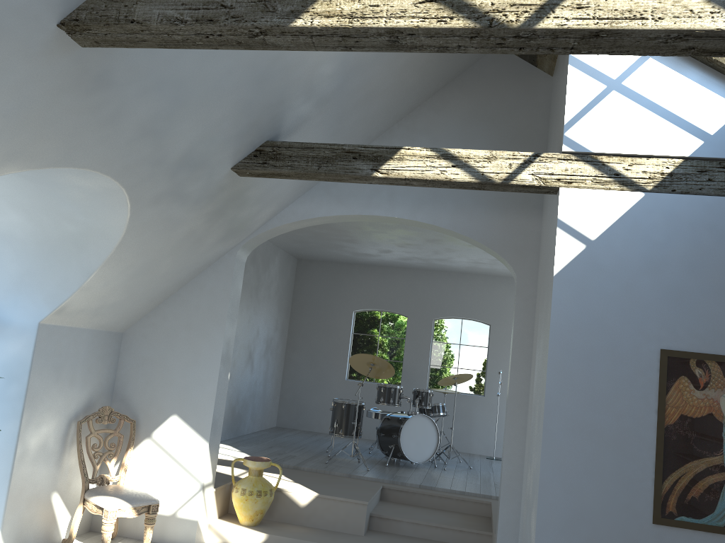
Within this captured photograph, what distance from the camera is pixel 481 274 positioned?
10.6 m

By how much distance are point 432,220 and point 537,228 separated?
0.91 metres

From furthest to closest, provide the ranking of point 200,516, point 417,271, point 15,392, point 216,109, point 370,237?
1. point 417,271
2. point 370,237
3. point 200,516
4. point 15,392
5. point 216,109

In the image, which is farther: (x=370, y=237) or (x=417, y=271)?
(x=417, y=271)

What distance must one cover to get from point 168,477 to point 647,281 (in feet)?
14.2

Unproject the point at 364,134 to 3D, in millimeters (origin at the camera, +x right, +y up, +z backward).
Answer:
(16, 1218, -5584)

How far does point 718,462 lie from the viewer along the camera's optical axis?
375 centimetres

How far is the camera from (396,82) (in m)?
5.13

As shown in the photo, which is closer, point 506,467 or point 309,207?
point 506,467

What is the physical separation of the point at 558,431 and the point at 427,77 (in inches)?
123

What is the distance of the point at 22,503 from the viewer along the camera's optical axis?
4.81m

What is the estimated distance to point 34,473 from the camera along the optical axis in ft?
16.1

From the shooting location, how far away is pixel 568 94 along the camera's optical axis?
14.0 ft

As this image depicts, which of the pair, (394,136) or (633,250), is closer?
(633,250)

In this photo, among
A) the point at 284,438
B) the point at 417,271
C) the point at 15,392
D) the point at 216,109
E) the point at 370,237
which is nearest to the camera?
the point at 216,109

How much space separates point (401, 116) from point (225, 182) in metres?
1.85

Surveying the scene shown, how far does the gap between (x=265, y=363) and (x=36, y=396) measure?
5235mm

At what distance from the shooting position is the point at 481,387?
10.4 m

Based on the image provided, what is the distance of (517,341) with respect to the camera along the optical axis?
17.4 ft

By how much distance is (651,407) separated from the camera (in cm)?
387

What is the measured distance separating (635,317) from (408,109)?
2.81 metres

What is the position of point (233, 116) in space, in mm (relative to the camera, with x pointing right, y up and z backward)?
(-844, 1021, -4124)

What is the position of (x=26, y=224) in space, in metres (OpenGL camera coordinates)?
(-2.48, 0.35, -4.64)
